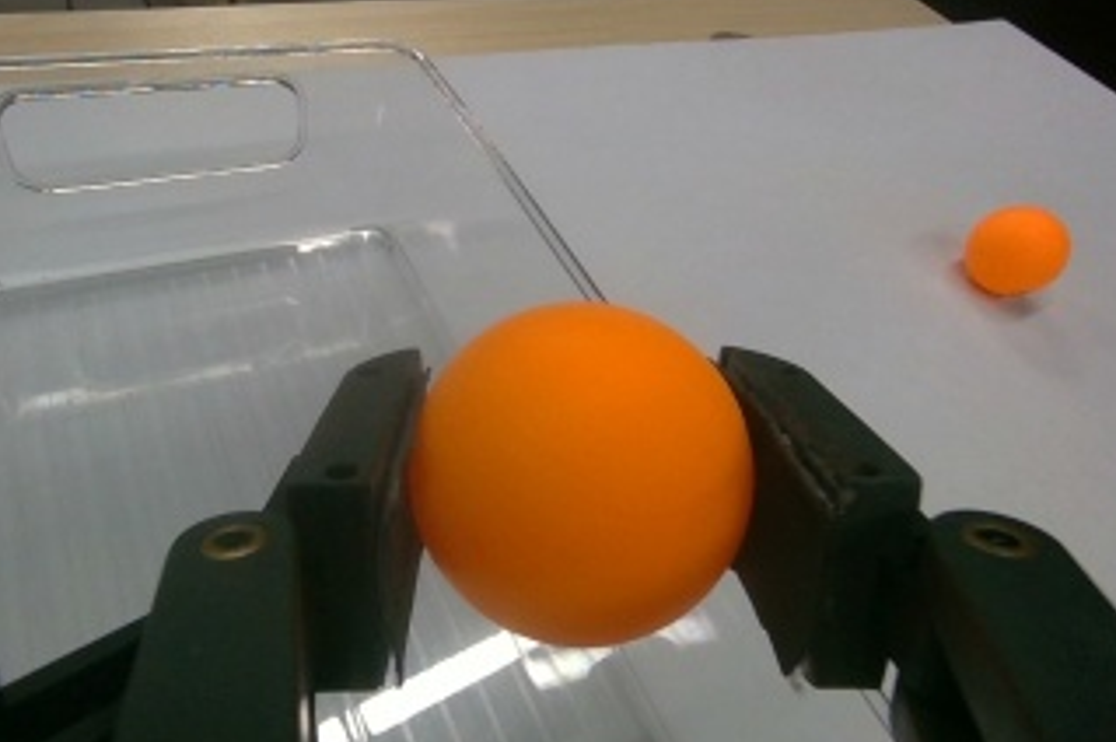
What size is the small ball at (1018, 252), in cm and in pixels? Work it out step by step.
Real size: about 3.7 cm
Edges: (1018, 211), (1018, 295)
Apparent size = 295 - 211 = 84 px
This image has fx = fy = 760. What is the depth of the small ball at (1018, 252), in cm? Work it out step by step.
Distance = focal length * real size / apparent size = 760 * 3.7 / 84 = 33.5 cm
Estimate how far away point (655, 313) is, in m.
0.300
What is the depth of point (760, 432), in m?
0.075
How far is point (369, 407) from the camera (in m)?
0.085
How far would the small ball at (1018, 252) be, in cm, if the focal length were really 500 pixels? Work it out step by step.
Distance = focal length * real size / apparent size = 500 * 3.7 / 84 = 22.0 cm
